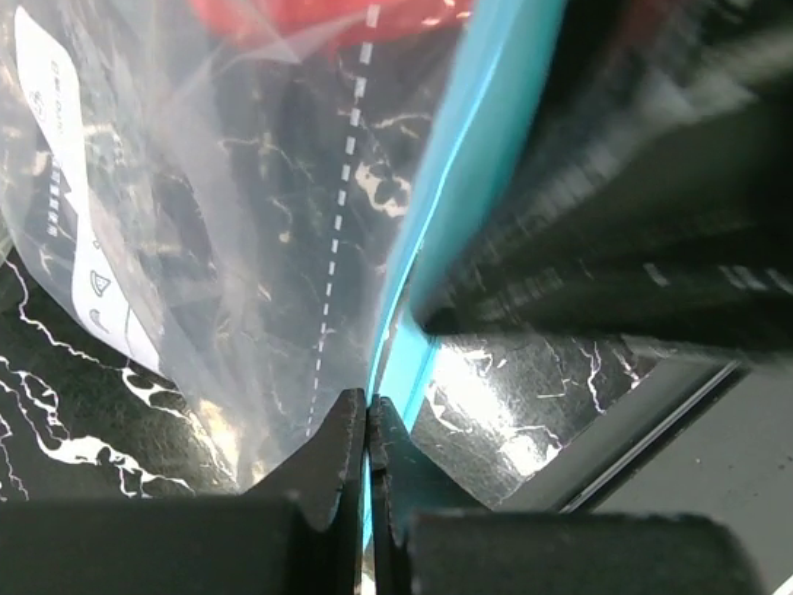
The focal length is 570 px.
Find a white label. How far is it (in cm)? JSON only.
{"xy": [48, 80], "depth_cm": 29.0}
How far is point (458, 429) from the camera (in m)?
0.33
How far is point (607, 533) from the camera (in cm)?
3.5
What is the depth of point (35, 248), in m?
0.29
